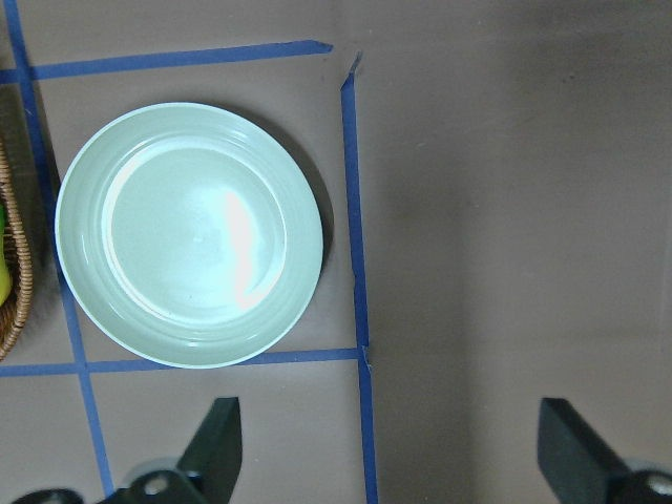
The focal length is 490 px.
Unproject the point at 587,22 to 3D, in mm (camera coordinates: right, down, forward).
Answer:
(169, -160, 341)

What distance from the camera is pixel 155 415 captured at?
43.0cm

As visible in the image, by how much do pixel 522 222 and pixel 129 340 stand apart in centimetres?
32.0

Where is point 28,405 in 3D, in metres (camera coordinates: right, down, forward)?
(-0.280, 0.137, 0.433)

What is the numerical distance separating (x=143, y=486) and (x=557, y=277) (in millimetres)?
358

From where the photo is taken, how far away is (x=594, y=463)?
4.27 inches

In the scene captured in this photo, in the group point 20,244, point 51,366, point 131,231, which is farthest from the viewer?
point 51,366

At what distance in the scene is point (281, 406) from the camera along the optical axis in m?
0.424

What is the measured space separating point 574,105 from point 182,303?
13.19 inches

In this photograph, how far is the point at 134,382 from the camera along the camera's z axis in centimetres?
42.3

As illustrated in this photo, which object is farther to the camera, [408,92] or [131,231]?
[131,231]

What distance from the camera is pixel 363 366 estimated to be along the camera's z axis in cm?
41.1

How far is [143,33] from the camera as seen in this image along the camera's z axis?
13.91 inches

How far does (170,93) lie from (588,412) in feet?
1.389

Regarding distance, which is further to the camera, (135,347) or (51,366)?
(51,366)

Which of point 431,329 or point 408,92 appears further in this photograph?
point 431,329

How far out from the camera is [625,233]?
0.376 meters

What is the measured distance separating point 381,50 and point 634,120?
0.191m

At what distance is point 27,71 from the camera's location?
1.190ft

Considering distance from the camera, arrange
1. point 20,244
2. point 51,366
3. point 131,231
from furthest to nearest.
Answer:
point 51,366 > point 131,231 > point 20,244

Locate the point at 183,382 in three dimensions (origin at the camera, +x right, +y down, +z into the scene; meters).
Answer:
(-0.139, 0.113, 0.421)

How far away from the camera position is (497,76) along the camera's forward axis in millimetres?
352

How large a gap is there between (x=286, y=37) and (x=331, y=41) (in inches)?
1.28
